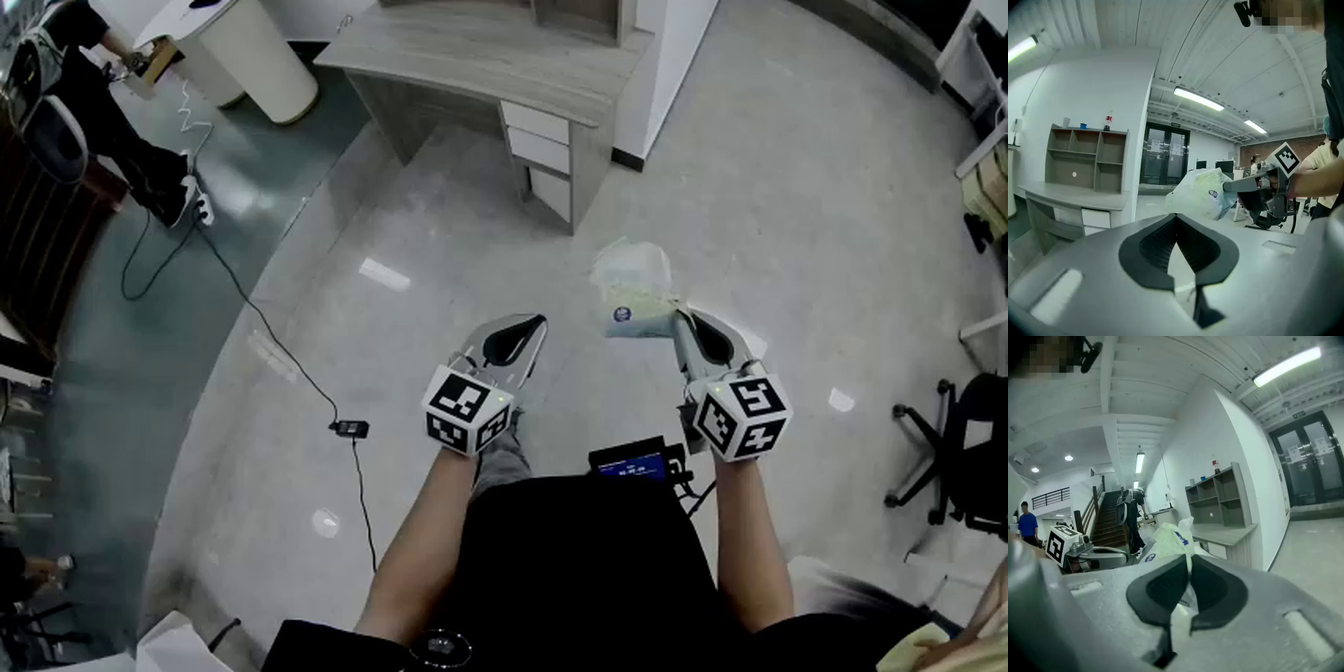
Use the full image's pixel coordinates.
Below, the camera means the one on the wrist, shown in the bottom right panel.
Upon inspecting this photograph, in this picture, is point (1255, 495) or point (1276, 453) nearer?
point (1255, 495)

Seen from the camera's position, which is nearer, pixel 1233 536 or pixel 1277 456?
pixel 1233 536

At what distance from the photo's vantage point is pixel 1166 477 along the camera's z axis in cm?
250.7

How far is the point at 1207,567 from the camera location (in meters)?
0.075

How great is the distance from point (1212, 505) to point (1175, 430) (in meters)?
1.634

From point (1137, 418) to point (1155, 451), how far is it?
52.75 inches

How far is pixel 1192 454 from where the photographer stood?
4.564ft

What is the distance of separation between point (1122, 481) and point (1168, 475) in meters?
2.851

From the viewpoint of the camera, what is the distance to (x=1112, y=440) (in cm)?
180.1

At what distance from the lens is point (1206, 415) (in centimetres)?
97.6

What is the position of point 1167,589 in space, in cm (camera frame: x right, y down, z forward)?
(-0.9, 7.3, 7.0)

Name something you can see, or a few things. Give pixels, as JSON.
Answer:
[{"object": "pack", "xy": [1165, 541]}]

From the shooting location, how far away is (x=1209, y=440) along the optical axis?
1.045 m

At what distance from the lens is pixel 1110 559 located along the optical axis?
6.91 inches

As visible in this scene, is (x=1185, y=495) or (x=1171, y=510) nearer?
(x=1185, y=495)

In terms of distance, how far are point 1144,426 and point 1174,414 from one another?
0.708 metres

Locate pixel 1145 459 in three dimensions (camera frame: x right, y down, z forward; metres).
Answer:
(-1.095, -1.558, 3.289)

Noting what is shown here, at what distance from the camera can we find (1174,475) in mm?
2080
